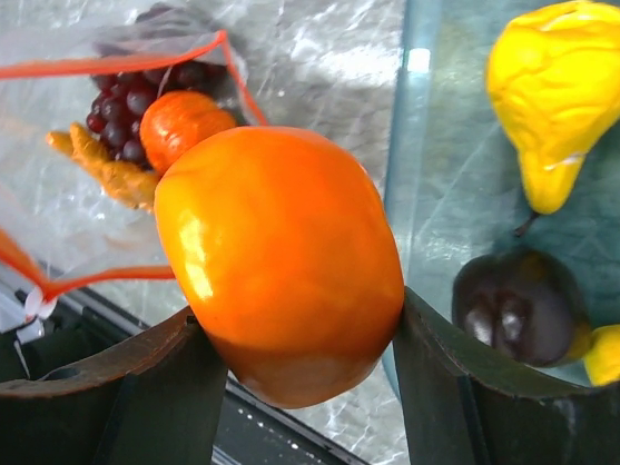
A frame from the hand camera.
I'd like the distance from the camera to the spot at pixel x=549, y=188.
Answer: 7.7 in
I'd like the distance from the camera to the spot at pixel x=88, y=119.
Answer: 14.2 in
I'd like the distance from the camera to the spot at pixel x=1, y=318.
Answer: 28.0 in
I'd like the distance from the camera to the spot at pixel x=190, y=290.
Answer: 3.9 in
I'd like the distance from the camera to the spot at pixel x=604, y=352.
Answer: 7.7 in
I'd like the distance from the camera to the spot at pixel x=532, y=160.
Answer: 7.5 in
